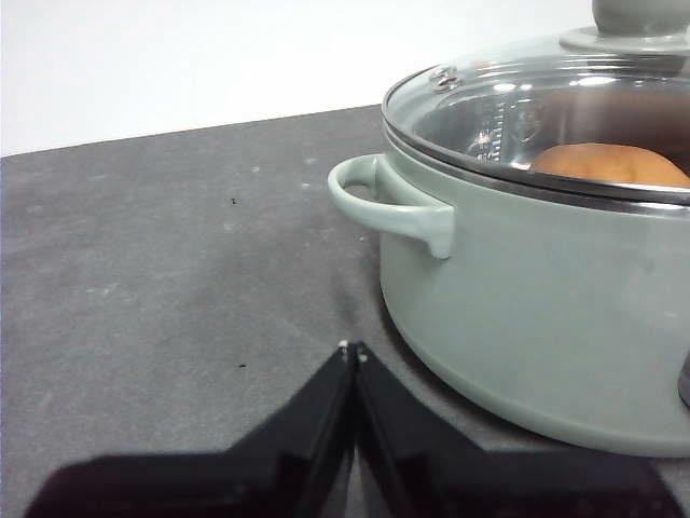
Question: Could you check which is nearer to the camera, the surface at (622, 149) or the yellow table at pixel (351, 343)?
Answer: not in view

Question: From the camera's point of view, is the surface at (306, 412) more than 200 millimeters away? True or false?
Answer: false

